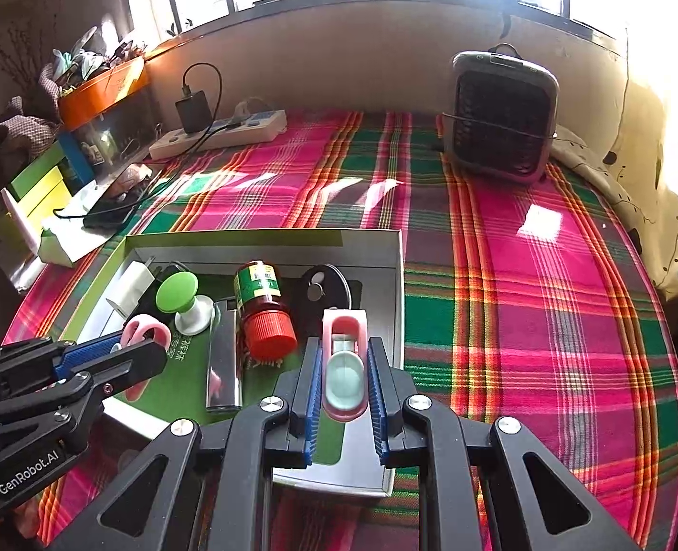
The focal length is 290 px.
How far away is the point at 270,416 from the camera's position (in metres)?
0.074

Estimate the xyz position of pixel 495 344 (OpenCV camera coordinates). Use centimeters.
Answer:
(9.7, 4.3, 16.0)

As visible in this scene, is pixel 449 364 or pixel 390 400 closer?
pixel 390 400

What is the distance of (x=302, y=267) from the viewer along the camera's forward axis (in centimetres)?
20.9

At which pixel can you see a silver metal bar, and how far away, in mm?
(224, 364), 159 mm

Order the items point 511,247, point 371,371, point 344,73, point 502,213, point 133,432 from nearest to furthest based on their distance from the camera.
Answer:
point 371,371 < point 133,432 < point 511,247 < point 502,213 < point 344,73

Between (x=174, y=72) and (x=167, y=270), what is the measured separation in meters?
0.538

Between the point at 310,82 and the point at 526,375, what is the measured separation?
50.4 cm

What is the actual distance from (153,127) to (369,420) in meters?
0.738

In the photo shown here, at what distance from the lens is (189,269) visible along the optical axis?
227 millimetres

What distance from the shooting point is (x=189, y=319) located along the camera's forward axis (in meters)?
0.184

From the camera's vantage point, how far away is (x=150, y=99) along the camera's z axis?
48.5cm

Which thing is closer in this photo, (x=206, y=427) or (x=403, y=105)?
(x=206, y=427)

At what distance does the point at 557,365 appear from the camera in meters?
0.141

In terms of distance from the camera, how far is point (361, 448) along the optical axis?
13.1cm

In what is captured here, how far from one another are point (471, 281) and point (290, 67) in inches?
17.92

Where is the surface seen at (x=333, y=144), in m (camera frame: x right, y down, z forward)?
(-0.007, -0.168, 0.353)

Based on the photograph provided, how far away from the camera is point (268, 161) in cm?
34.0
